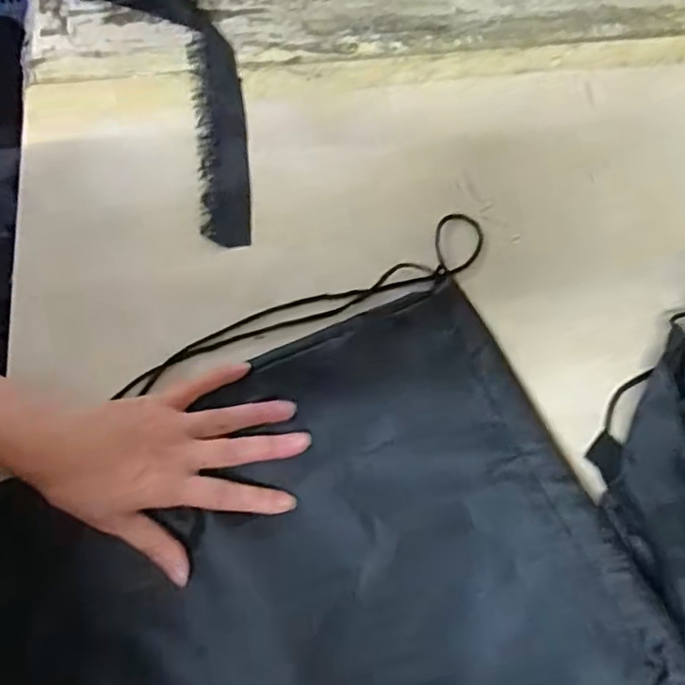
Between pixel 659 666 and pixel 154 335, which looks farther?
pixel 154 335

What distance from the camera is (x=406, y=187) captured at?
19.43 inches

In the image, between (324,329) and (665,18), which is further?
(665,18)

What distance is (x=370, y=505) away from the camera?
0.45 m

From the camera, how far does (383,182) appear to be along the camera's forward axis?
19.41 inches

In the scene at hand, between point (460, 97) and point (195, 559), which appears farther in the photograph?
point (460, 97)

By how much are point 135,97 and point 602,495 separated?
460 millimetres

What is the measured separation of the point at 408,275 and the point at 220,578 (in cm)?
24.0

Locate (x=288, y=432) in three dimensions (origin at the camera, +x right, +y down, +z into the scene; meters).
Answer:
(-0.036, 0.059, 0.451)

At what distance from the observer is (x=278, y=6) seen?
0.54m

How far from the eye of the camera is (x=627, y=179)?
1.660ft

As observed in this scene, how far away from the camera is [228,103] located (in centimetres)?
50.7

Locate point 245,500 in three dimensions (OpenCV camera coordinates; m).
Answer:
(-0.063, 0.100, 0.437)

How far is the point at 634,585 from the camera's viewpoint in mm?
405

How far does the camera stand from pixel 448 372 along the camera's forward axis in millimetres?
458

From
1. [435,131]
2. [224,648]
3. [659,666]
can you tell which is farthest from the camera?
[435,131]

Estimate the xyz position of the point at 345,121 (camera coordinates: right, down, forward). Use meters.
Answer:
(0.002, -0.179, 0.507)

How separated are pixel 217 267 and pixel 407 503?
21.3cm

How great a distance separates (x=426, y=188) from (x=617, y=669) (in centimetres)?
33.2

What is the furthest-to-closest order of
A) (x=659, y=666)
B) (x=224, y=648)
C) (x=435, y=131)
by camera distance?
(x=435, y=131) → (x=224, y=648) → (x=659, y=666)

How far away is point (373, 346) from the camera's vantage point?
46.0 cm

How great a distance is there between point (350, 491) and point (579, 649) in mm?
161

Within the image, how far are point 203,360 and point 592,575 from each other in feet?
0.93
